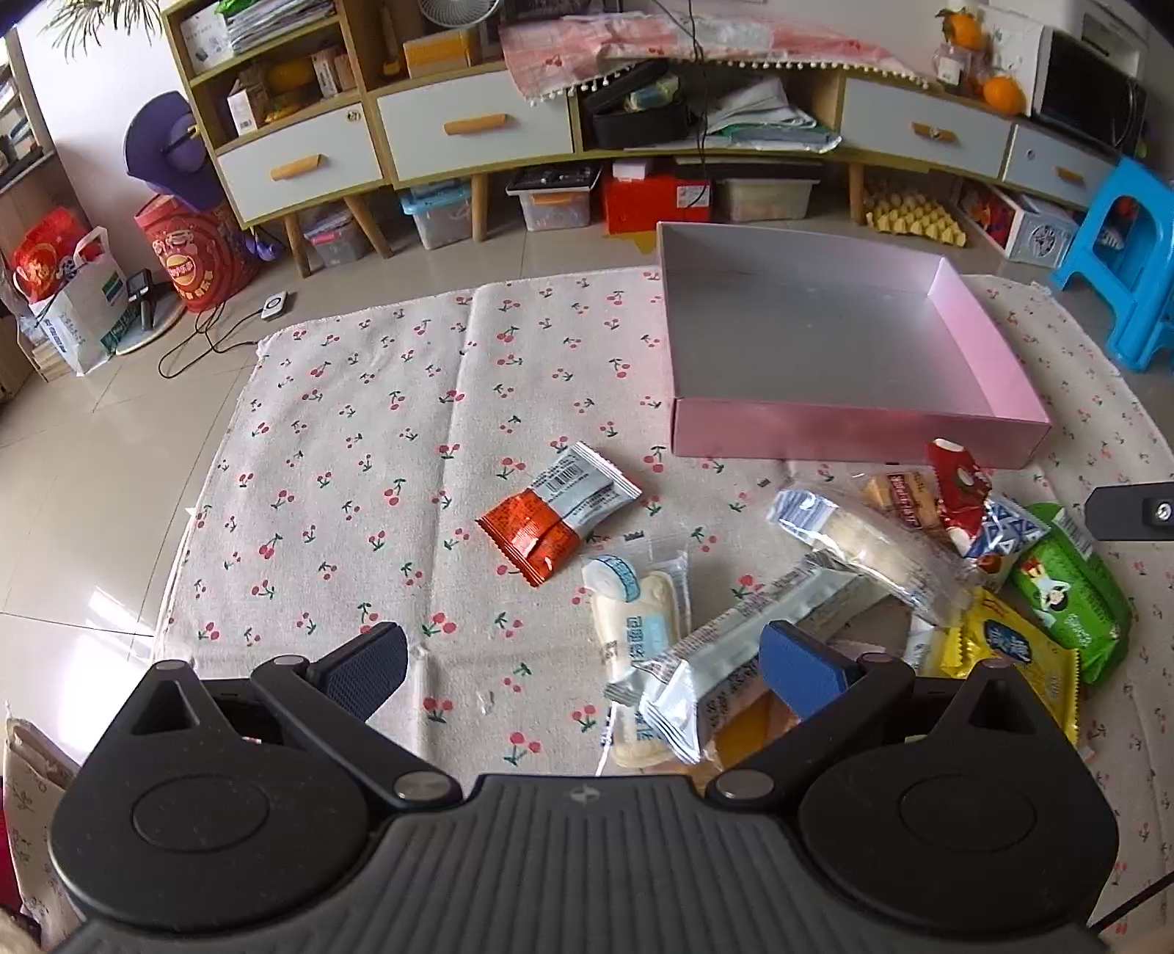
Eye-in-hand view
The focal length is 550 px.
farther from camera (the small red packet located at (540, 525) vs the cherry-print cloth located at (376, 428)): cherry-print cloth
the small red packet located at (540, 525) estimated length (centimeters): 7
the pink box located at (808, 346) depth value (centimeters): 35
